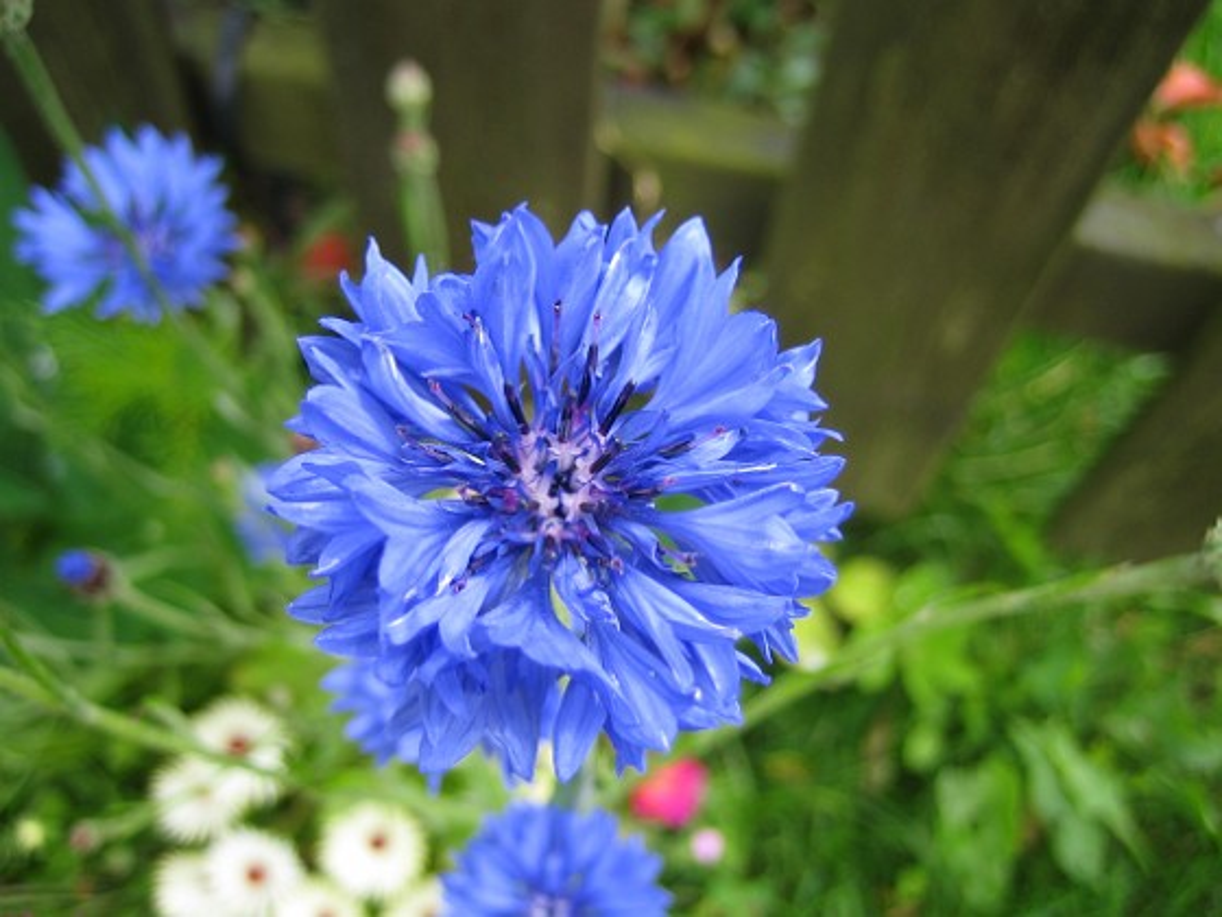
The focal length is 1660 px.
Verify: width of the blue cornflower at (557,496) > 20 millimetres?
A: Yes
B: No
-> A
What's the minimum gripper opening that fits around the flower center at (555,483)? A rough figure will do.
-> 12 millimetres
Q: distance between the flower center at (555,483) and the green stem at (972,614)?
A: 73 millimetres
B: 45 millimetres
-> B
